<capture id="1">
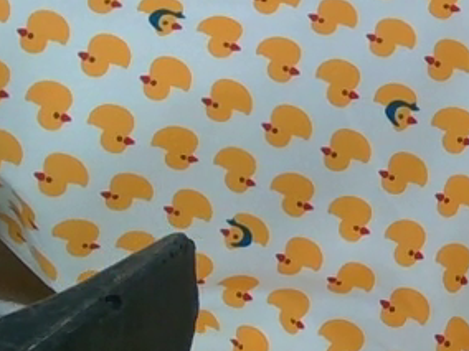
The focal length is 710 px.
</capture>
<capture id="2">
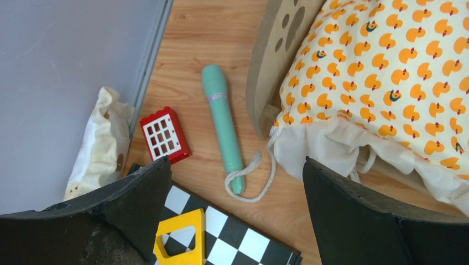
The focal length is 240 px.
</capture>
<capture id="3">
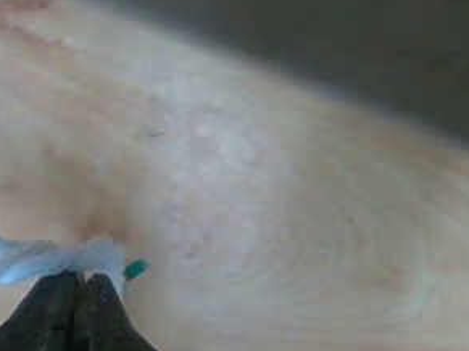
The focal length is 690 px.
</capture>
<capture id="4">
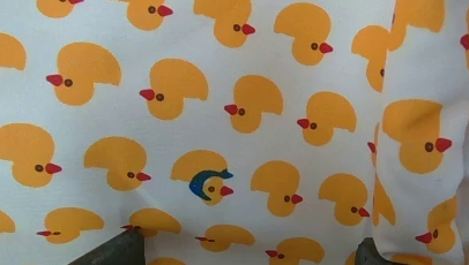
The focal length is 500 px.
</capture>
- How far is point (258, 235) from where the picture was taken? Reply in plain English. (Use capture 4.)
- Along the camera's viewing axis, point (258, 235) is 13.7 cm out.
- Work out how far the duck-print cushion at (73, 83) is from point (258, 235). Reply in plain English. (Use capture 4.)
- distance from the duck-print cushion at (73, 83) to point (258, 235) is roughly 6.3 cm
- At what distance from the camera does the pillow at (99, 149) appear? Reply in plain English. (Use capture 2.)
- The image puts the pillow at (99, 149) at a depth of 37.9 cm.
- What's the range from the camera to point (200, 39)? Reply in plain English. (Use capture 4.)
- The image puts point (200, 39) at a depth of 13.2 cm.
